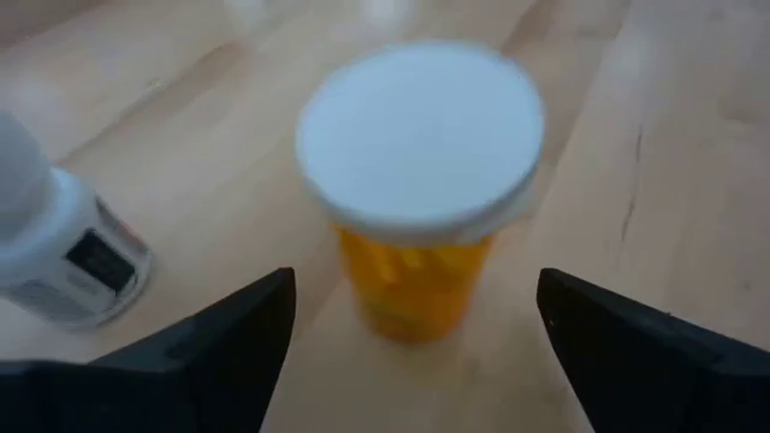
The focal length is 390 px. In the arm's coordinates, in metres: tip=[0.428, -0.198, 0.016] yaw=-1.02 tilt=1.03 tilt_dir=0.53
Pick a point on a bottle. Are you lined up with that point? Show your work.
Bottle: at (76, 259)
Going straight down, the gripper lands at: (423, 288)
Gap right in the picture ≈ -0.096 m
Gap up in the picture ≈ 0.004 m
Picture right, in the arm's axes = (cos(yaw), sin(yaw)) = (cos(-1.02), sin(-1.02)) = (0.523, -0.852)
Picture up, in the arm's axes = (-sin(yaw), cos(yaw)) = (0.852, 0.523)
Move = gap right × picture right + gap up × picture up = -0.096 × (0.523, -0.852) + 0.004 × (0.852, 0.523) = (-0.047, 0.084) m
Goal = tip + move = (0.428, -0.198) + (-0.047, 0.084) = (0.381, -0.114) m
Length of the move = √((-0.047)² + 0.084²) = 0.096 m
Lined up (within 0.02 m)? 0.096 ≥ 0.02, so no
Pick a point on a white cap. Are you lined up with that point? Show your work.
White cap: at (421, 125)
Going straight down, the gripper lands at: (423, 288)
Gap right in the picture ≈ -0.006 m
Gap up in the picture ≈ 0.004 m
Picture right, in the arm's axes = (cos(yaw), sin(yaw)) = (cos(-1.02), sin(-1.02)) = (0.523, -0.852)
Picture up, in the arm's axes = (-sin(yaw), cos(yaw)) = (0.852, 0.523)
Move = gap right × picture right + gap up × picture up = -0.006 × (0.523, -0.852) + 0.004 × (0.852, 0.523) = (0.000, 0.007) m
Goal = tip + move = (0.428, -0.198) + (0.000, 0.007) = (0.428, -0.191) m
Length of the move = √(0.000² + 0.007²) = 0.007 m
Lined up (within 0.02 m)? 0.007 < 0.02, so yes
